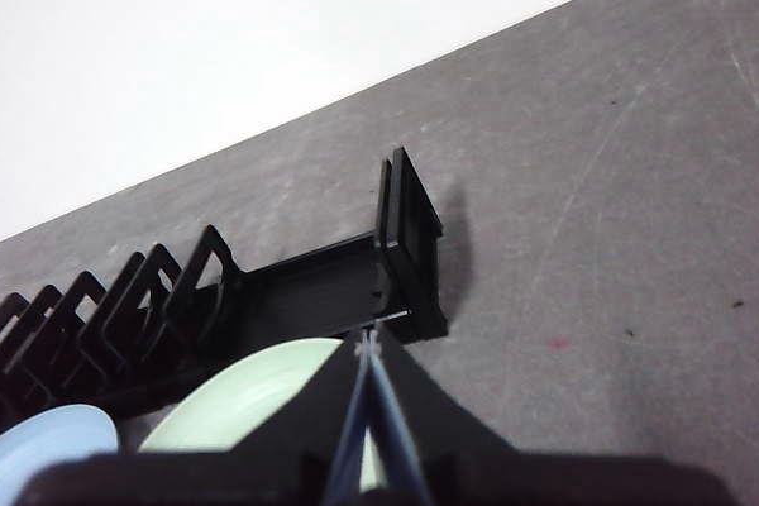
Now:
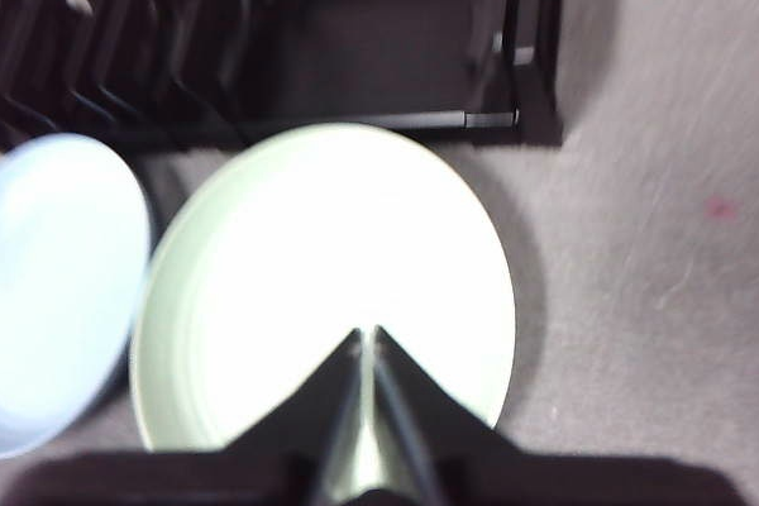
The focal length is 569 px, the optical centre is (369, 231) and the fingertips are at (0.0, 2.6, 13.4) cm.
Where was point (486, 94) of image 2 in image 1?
[388, 301]
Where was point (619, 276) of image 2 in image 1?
[500, 404]
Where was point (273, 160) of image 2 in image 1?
[238, 371]
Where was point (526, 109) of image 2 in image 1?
[415, 307]
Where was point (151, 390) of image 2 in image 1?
out of view
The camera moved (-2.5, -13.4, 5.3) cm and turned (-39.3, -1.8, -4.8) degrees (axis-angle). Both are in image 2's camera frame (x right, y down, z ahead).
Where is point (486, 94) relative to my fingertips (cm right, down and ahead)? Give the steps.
In image 1: (388, 301)
Lens distortion: small
With the camera's turn undone = (388, 301) rotated by (39.3, 1.8, 4.8) degrees = (424, -126)
Shift in y = -126 - 94 = -220 px
Pixels from centre = -126 - 231 = -357 px
Depth = (focal length * move down - pixels from centre * move ahead) / shift = (569 * (-13.4) - (-357) * 5.3) / (-220) = (-7624.6 - (-1892.1)) / (-220) = -5732.5 / (-220) = 26.1 cm
Right of the camera = (x - centre x) * depth / focal length = (486 - 369) * 26.1 / 569 = 5.4 cm
Down from the camera = (y - centre y) * depth / focal length = (94 - 231) * 26.1 / 569 = -6.3 cm
Offset = (right, down, depth) - fingertips = (5.4, -6.3, 26.1) - (0.0, 2.6, 13.4) = (5.4, -8.9, 12.7) cm
Would closing now pinch that exact spot? no
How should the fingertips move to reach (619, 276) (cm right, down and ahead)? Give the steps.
In image 1: (500, 404)
Lens distortion: small
With the camera's turn undone = (500, 404) rotated by (39.3, 1.8, 4.8) degrees = (525, 9)
Shift in y = 9 - 276 = -267 px
Pixels from centre = 9 - 231 = -222 px
Depth = (focal length * move down - pixels from centre * move ahead) / shift = (569 * (-13.4) - (-222) * 5.3) / (-267) = (-7624.6 - (-1176.6)) / (-267) = -6448 / (-267) = 24.1 cm
Right of the camera = (x - centre x) * depth / focal length = (619 - 369) * 24.1 / 569 = 10.6 cm
Down from the camera = (y - centre y) * depth / focal length = (276 - 231) * 24.1 / 569 = 1.9 cm
Offset = (right, down, depth) - fingertips = (10.6, 1.9, 24.1) - (0.0, 2.6, 13.4) = (10.6, -0.7, 10.7) cm
Would closing now pinch that exact spot? no
